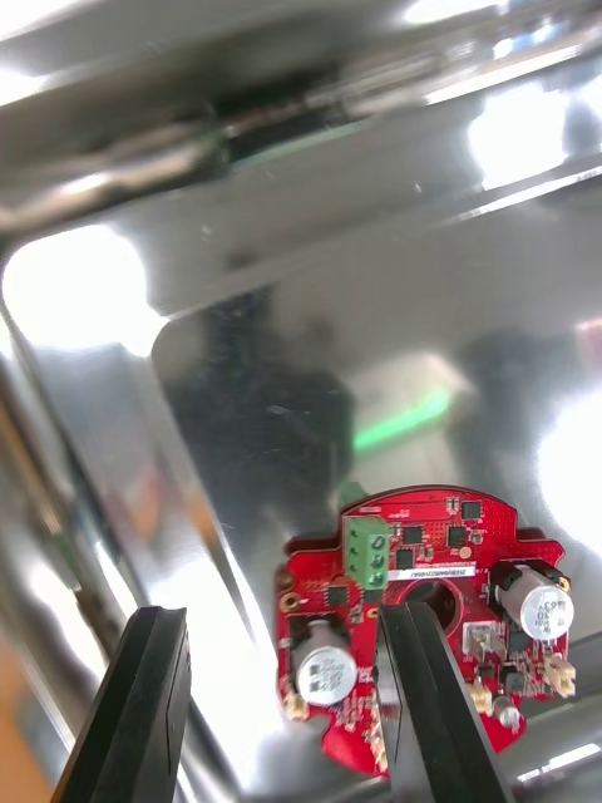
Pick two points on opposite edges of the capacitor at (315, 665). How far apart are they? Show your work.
Physical size ≈ 1.5 cm
Opposite edges: (295, 674), (349, 651)
Apparent size = √((349 − 295)² + (674 − 651)²) = 59 px
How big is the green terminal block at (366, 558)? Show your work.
Physical size ≈ 1.9 cm
Opposite edges: (366, 517), (366, 589)
Apparent size = 589 − 517 = 72 px
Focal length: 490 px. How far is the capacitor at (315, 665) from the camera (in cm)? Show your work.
Distance = focal length × physical size ÷ apparent size = 490 × 1.5 ÷ 59 = 12.5 cm
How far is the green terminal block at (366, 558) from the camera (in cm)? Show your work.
Distance = focal length × physical size ÷ apparent size = 490 × 1.9 ÷ 72 = 12.9 cm
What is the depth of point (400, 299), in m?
0.134
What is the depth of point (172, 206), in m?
0.122
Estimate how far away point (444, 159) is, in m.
0.126
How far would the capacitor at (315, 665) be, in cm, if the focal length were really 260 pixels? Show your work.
Distance = focal length × physical size ÷ apparent size = 260 × 1.5 ÷ 59 = 6.6 cm
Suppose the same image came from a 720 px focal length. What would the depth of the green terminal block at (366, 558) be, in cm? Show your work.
Distance = focal length × physical size ÷ apparent size = 720 × 1.9 ÷ 72 = 19.0 cm
